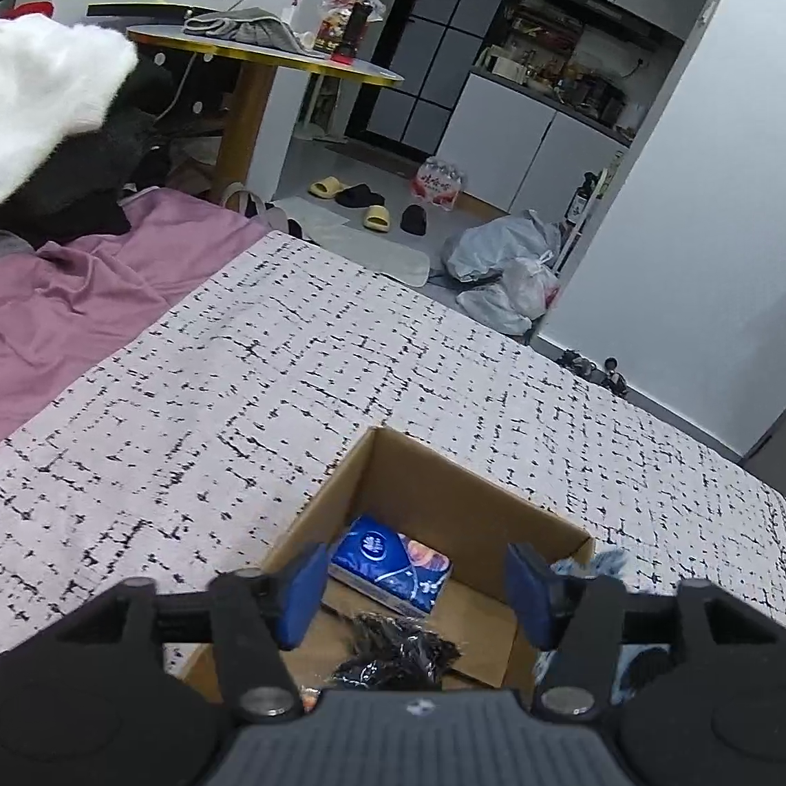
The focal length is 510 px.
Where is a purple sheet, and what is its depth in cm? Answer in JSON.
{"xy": [12, 300], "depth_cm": 39.4}
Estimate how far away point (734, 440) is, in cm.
160.6
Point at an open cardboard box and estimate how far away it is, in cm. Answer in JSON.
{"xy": [478, 499], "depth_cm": 30.9}
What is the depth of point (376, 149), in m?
2.937
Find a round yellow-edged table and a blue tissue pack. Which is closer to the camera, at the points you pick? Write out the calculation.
Round yellow-edged table: pixel (259, 52), depth ~ 57.0 cm
Blue tissue pack: pixel (391, 570), depth ~ 31.3 cm
Compare the depths: 31.3 < 57.0
Closer: blue tissue pack
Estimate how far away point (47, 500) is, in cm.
28.5
